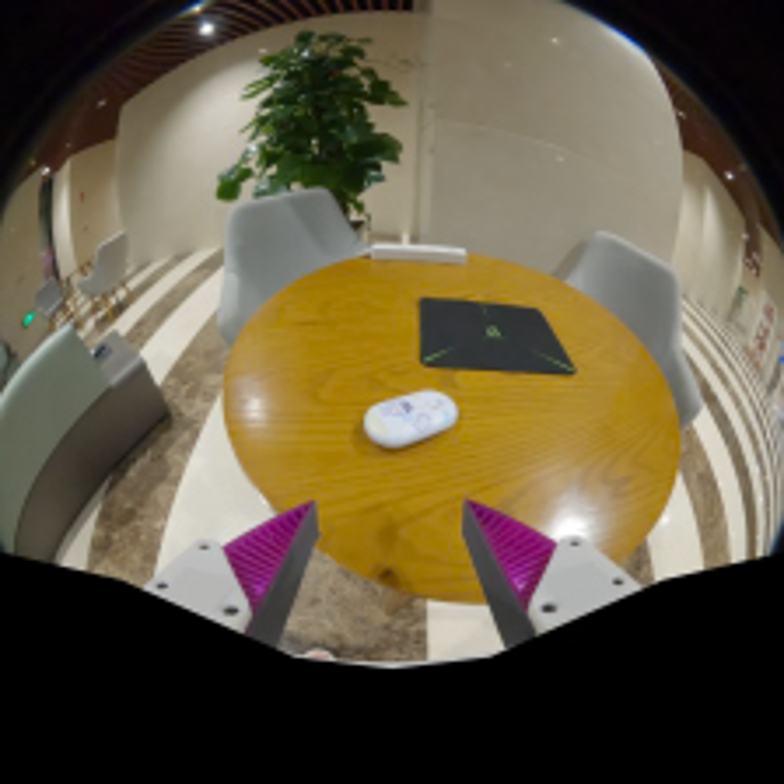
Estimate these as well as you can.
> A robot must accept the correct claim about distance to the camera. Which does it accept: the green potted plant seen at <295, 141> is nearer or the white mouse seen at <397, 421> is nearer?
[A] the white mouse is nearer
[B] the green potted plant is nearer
A
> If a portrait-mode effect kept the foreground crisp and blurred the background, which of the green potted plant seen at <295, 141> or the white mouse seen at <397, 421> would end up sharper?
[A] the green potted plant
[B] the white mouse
B
